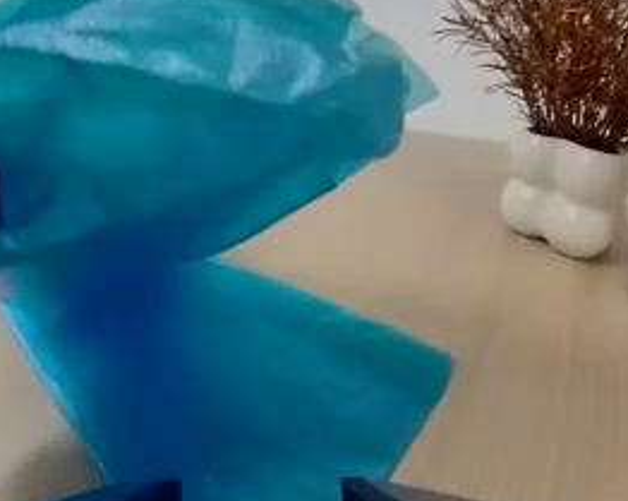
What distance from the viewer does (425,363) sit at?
175mm

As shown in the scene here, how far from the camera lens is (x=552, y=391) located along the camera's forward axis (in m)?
0.156

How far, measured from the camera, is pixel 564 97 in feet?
0.740

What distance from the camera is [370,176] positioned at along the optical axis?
16.77 inches

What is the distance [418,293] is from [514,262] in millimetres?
88

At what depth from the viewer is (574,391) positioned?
0.155 meters

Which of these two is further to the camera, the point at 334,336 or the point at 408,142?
the point at 408,142

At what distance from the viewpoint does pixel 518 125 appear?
1.783 feet

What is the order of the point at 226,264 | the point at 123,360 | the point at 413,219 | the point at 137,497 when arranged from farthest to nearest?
1. the point at 413,219
2. the point at 226,264
3. the point at 123,360
4. the point at 137,497

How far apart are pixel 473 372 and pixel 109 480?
180mm

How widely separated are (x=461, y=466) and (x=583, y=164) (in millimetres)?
216

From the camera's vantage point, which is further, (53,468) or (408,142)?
(408,142)

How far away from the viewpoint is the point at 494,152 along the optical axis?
0.498 m

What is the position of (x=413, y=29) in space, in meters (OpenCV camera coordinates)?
(0.171, -0.367, 0.564)

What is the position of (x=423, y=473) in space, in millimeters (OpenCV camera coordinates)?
(46, 87, 127)

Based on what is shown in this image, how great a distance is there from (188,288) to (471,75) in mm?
559

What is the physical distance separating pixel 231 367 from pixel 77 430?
85mm

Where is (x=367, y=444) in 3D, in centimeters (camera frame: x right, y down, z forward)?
(2.5, 8.2, 14.2)

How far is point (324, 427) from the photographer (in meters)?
0.146

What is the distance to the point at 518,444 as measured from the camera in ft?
0.442

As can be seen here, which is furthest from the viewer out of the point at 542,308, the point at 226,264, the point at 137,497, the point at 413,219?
the point at 413,219

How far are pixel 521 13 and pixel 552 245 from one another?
169 mm

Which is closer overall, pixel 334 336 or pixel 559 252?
pixel 334 336
